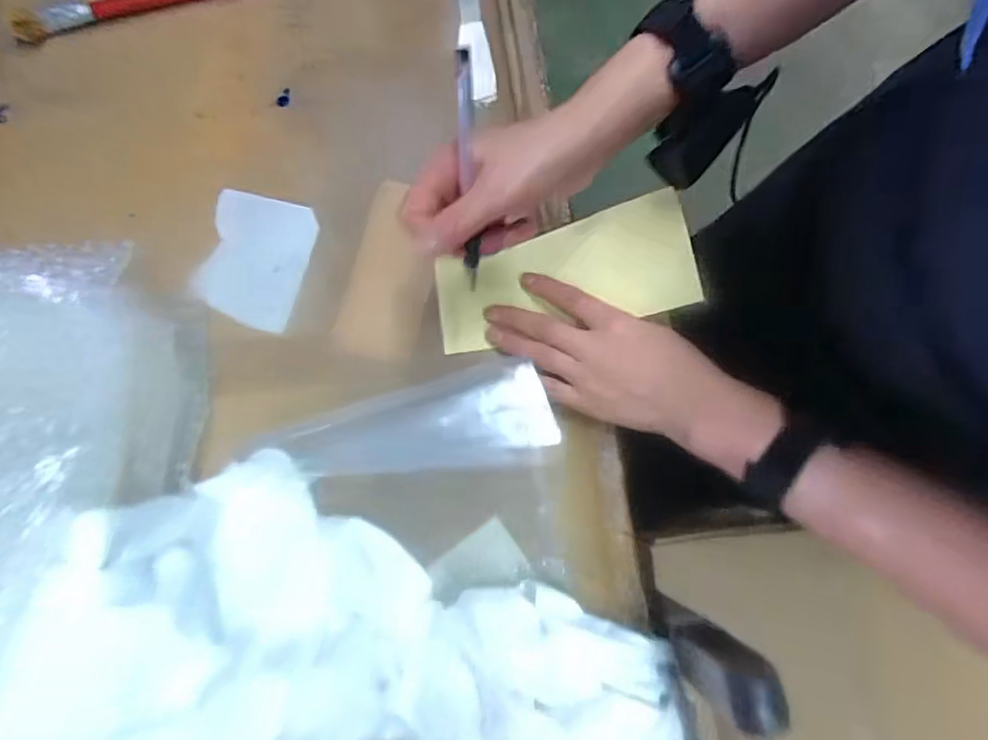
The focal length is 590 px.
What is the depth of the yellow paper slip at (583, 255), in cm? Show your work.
Endpoints: (439, 312), (692, 245)
Physical size ≈ 19.2 cm
Apparent size = √((692 − 439)² + (312 − 245)²) = 262 px
Depth = focal length × physical size / apparent size = 590 × 19.2 / 262 = 43.2 cm
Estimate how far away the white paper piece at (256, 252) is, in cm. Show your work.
Endpoints: (277, 199), (239, 323)
Physical size ≈ 10.1 cm
Apparent size = √((277 − 239)² + (323 − 199)²) = 130 px
Depth = focal length × physical size / apparent size = 590 × 10.1 / 130 = 45.8 cm
